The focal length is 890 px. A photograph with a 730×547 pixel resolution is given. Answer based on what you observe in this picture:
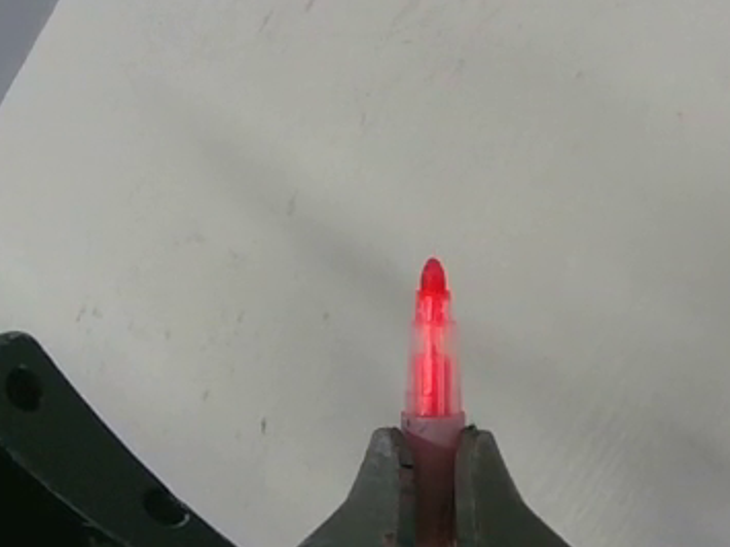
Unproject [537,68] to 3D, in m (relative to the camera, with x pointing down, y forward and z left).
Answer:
(-0.073, 0.320, -0.063)

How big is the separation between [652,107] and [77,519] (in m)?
0.219

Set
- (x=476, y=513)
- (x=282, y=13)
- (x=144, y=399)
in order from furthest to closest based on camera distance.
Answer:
(x=282, y=13), (x=144, y=399), (x=476, y=513)

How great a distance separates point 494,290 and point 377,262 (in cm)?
5.3

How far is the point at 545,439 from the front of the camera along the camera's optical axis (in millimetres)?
273

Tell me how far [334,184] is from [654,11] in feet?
0.446

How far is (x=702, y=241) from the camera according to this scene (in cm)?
26.4

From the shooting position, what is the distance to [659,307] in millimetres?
265

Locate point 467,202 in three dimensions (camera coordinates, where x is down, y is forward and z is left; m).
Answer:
(-0.025, 0.319, -0.037)

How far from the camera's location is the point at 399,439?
0.136 metres

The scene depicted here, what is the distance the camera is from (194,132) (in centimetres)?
41.9

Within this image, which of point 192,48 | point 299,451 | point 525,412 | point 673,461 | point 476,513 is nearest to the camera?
point 476,513

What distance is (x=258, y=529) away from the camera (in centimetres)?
32.8

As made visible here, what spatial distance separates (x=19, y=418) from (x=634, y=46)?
23.2 cm

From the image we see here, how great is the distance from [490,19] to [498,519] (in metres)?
0.273

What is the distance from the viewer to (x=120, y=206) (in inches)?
17.13

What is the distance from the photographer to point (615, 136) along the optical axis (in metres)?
0.293

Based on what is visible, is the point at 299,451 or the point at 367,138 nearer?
the point at 299,451

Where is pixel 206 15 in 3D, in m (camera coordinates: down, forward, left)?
(-0.122, 0.441, 0.074)

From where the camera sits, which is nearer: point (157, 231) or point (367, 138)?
point (367, 138)

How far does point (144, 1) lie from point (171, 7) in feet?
0.075

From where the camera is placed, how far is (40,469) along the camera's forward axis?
152mm

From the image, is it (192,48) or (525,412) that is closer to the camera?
(525,412)
